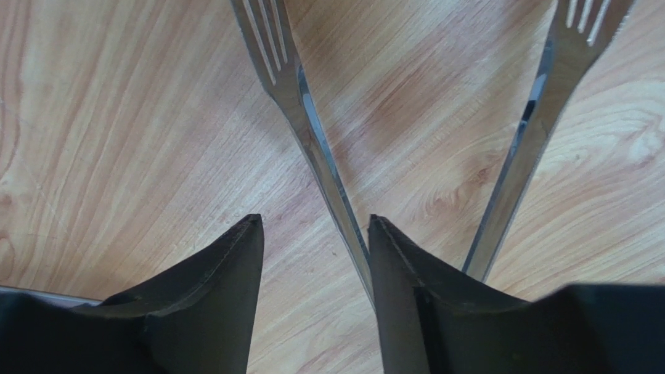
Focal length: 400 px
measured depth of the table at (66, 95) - 15.5 centimetres
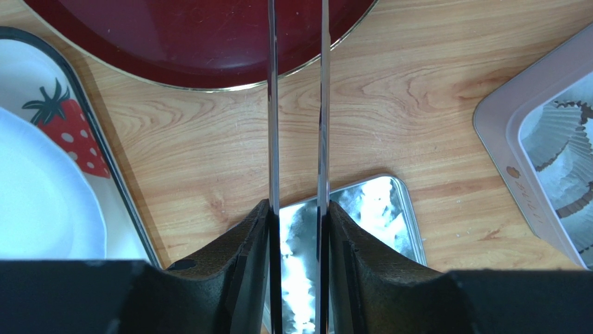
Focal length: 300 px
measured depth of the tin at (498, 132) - 23.7 centimetres
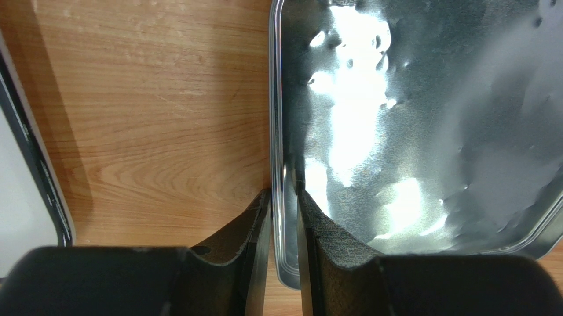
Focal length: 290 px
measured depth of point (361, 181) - 15.0 centimetres
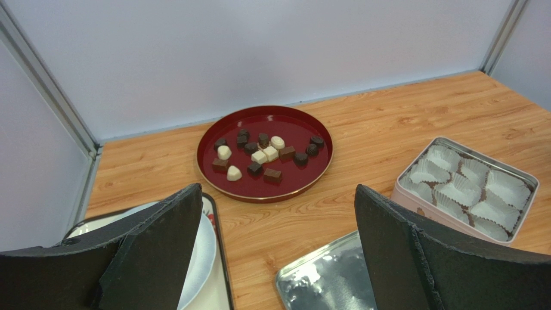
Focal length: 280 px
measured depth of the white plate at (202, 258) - 42.1 centimetres
